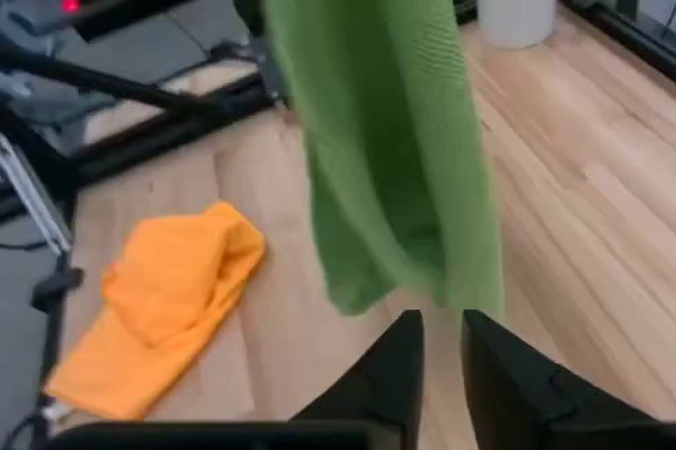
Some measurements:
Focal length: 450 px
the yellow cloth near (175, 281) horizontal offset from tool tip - Left 24 cm
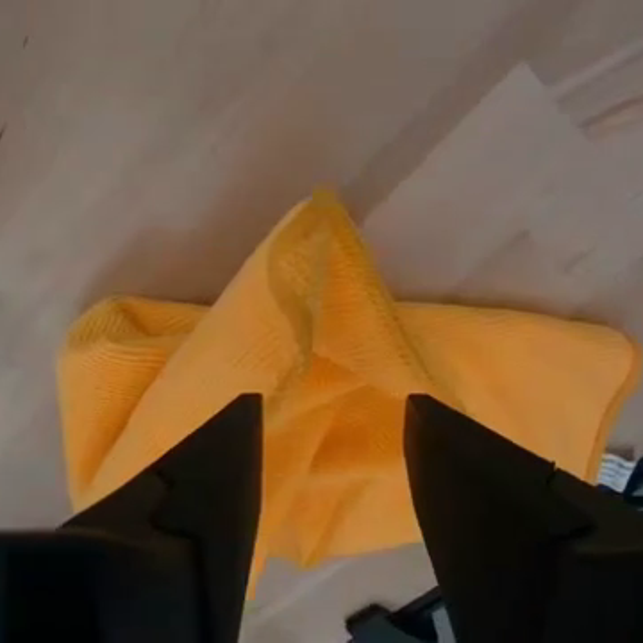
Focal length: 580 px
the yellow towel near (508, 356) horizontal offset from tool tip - Right 8 cm
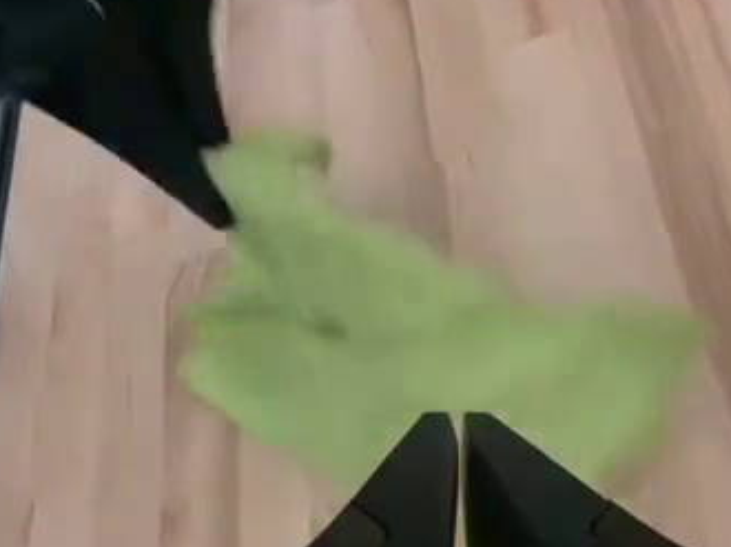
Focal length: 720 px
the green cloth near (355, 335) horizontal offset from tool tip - Left 3 cm
